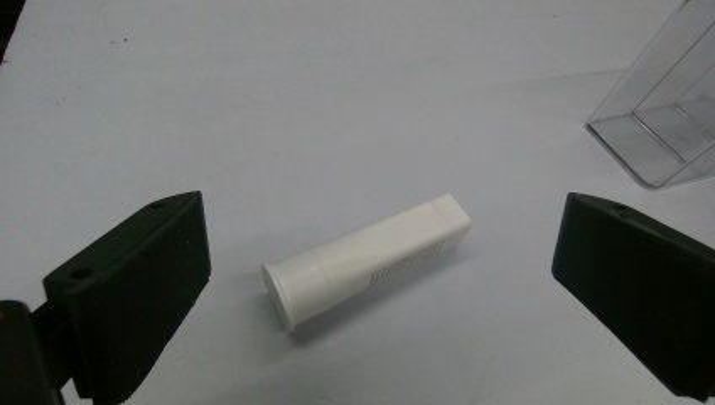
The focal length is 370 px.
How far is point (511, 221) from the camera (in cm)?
19.0
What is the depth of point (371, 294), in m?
0.159
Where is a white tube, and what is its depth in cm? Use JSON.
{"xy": [319, 277], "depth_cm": 13.6}
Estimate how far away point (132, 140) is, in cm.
19.1
